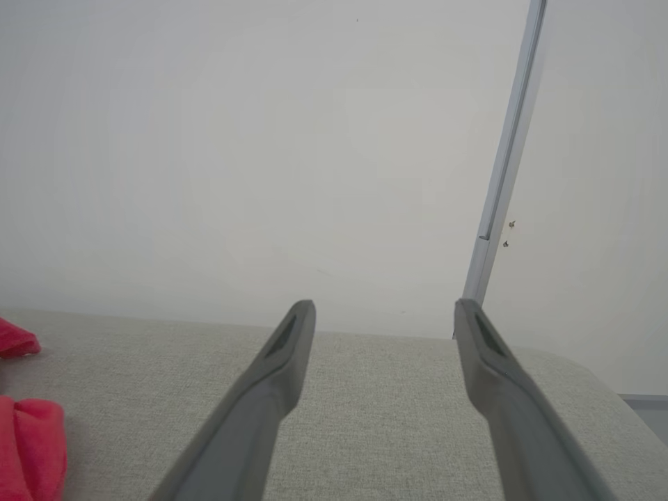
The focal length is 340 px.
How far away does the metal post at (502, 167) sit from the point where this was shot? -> About 540 mm
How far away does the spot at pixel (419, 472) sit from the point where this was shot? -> About 256 mm
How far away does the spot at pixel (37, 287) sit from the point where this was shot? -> About 605 mm
